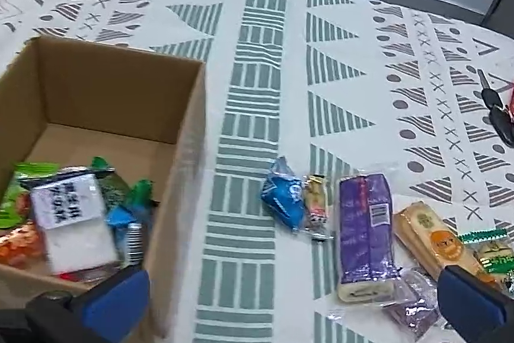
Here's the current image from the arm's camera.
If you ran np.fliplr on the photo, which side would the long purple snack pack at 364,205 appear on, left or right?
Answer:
left
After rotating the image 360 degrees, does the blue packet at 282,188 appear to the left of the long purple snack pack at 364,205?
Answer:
yes
